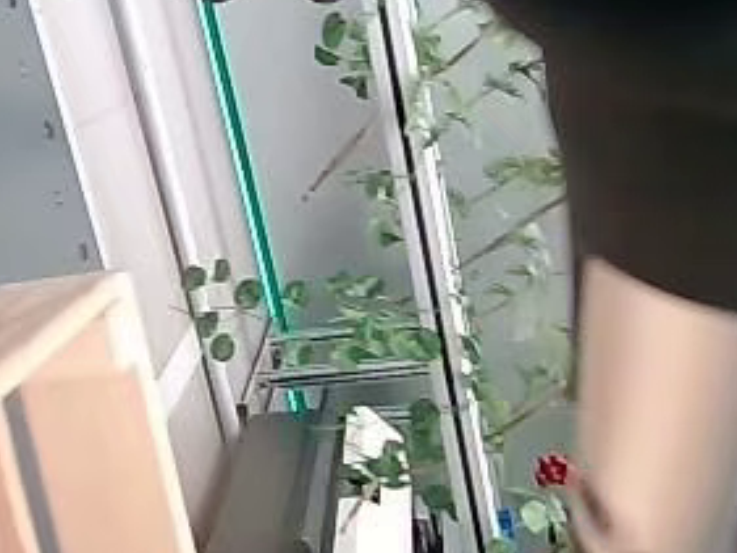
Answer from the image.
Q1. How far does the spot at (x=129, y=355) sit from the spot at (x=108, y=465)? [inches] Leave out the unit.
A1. 2.0

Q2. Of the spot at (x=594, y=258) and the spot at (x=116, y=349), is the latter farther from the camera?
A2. yes

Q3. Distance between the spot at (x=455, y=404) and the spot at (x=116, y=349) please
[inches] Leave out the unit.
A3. 24.4

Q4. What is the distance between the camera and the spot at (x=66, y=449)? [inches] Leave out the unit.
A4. 13.7

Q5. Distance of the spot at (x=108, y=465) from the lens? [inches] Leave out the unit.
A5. 13.7

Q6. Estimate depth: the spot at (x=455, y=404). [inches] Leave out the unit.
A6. 36.0

